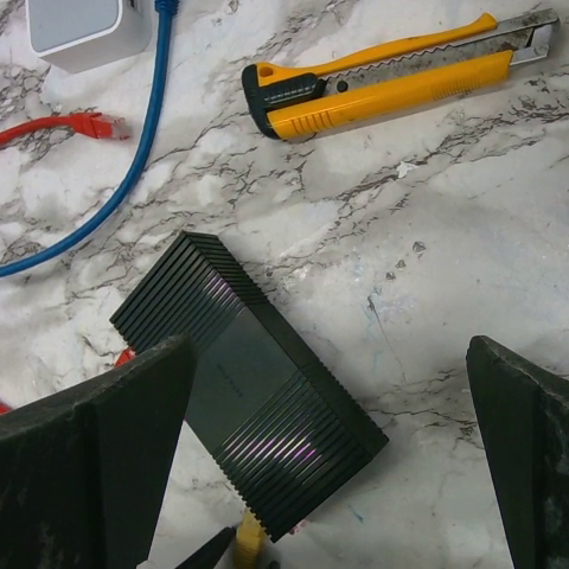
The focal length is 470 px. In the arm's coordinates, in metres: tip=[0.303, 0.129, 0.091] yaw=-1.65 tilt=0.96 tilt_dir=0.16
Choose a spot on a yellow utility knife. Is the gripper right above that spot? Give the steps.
Yellow utility knife: at (410, 71)
Going straight down, the gripper lands at: (388, 336)
Offset right in the image: about 0.018 m
Offset up in the image: about 0.117 m
Image right, in the arm's axes = (cos(yaw), sin(yaw)) = (cos(-1.65), sin(-1.65)) = (-0.079, -0.997)
Image up, in the arm's axes = (-sin(yaw), cos(yaw)) = (0.997, -0.079)
Move = offset right * image right + offset up * image up = 0.018 * (-0.079, -0.997) + 0.117 * (0.997, -0.079) = (0.115, -0.027) m
New position = tip + move = (0.303, 0.129) + (0.115, -0.027) = (0.418, 0.102) m
Length of the move = sqrt(0.115^2 + (-0.027)^2) = 0.118 m
Lined up (within 0.02 m)? 0.118 >= 0.02, so no
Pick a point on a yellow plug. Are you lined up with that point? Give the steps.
Yellow plug: at (250, 534)
Going straight down, the gripper lands at: (388, 336)
Offset right in the image: about -0.075 m
Offset up in the image: about -0.102 m
Image right, in the arm's axes = (cos(yaw), sin(yaw)) = (cos(-1.65), sin(-1.65)) = (-0.079, -0.997)
Image up, in the arm's axes = (-sin(yaw), cos(yaw)) = (0.997, -0.079)
Move = offset right * image right + offset up * image up = -0.075 * (-0.079, -0.997) + (-0.102) * (0.997, -0.079) = (-0.096, 0.083) m
New position = tip + move = (0.303, 0.129) + (-0.096, 0.083) = (0.207, 0.212) m
Length of the move = sqrt((-0.096)^2 + 0.083^2) = 0.127 m
Lined up (within 0.02 m)? 0.127 >= 0.02, so no
